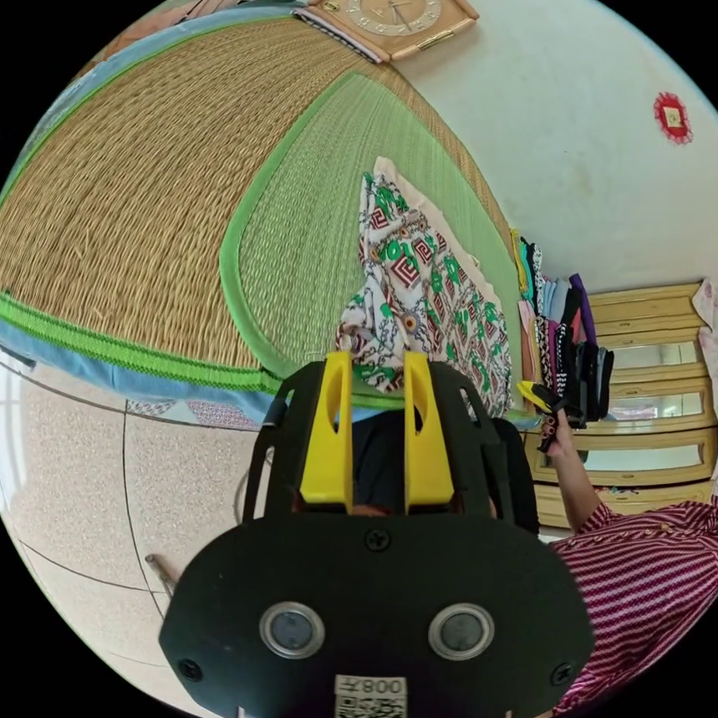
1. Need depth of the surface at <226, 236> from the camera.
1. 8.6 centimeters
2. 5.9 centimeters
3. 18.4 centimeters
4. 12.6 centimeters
3. 18.4 centimeters
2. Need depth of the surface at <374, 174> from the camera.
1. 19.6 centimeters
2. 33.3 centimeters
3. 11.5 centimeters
2. 33.3 centimeters
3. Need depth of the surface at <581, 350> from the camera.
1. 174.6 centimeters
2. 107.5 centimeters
2. 107.5 centimeters
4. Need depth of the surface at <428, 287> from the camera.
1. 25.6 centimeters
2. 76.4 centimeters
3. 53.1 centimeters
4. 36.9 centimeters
4. 36.9 centimeters
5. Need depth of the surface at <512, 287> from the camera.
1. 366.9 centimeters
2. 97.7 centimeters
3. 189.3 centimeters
2. 97.7 centimeters
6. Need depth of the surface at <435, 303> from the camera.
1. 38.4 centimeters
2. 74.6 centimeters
1. 38.4 centimeters
